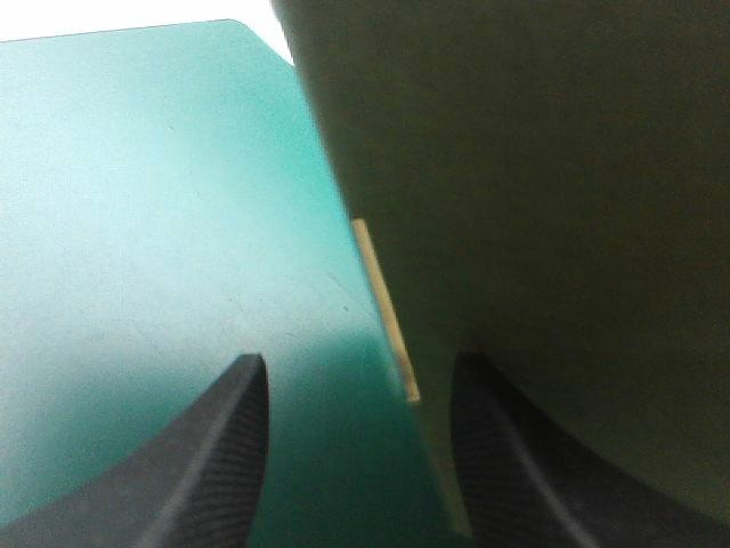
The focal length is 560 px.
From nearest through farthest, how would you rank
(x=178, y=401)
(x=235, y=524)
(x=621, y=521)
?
(x=621, y=521) → (x=235, y=524) → (x=178, y=401)

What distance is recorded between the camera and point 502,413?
9.0cm

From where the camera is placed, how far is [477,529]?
101 millimetres

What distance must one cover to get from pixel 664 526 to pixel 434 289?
2.45 inches

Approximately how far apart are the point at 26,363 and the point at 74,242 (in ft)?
0.33

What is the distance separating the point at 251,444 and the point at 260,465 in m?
0.01

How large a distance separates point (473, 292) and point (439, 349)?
2.1 cm

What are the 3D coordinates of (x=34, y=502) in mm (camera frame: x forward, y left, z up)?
(280, 160, -126)

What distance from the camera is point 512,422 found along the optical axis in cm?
8.8

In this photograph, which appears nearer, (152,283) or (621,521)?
(621,521)

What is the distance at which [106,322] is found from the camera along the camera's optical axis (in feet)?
1.20

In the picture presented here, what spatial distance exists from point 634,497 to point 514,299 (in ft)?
0.14

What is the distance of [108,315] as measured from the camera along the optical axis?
36.9 centimetres

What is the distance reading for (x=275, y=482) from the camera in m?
0.36

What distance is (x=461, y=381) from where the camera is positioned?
0.360 feet

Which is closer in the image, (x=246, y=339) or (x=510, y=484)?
(x=510, y=484)

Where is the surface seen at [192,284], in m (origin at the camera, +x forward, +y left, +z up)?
(0.427, 0.126, -0.029)

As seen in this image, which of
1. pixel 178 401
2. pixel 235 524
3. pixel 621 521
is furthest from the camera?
pixel 178 401

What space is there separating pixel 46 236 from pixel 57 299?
5.1 centimetres

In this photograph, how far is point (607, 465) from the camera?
0.08 metres

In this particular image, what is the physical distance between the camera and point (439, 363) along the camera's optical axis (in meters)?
0.13

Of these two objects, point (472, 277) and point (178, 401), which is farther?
point (178, 401)

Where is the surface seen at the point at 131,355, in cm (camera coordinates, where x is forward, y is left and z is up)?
(36.0, 14.4, -7.0)
